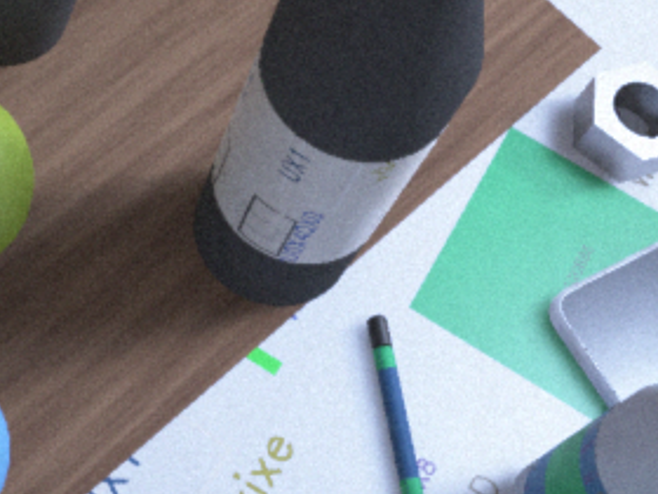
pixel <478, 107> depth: 56.9cm
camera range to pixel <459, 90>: 39.4cm
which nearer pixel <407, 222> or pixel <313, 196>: Pixel <313, 196>
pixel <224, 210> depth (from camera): 47.4cm
